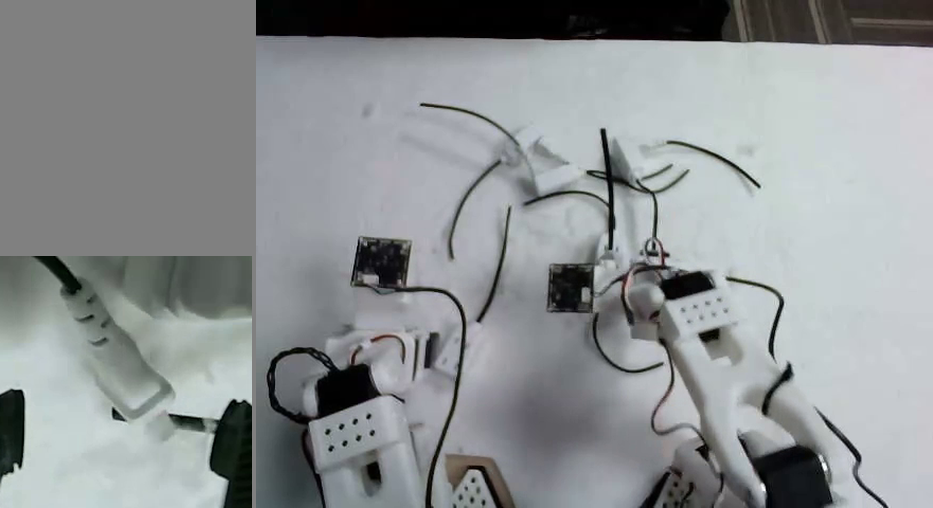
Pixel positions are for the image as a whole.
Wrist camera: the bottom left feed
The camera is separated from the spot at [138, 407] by 15 centimetres.
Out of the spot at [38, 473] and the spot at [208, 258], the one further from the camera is the spot at [38, 473].
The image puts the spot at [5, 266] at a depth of 13 centimetres.
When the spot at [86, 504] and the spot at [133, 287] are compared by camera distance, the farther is the spot at [86, 504].
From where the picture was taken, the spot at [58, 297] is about 14 centimetres away.
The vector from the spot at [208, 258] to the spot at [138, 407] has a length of 5 centimetres.
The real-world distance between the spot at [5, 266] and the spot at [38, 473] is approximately 7 centimetres.
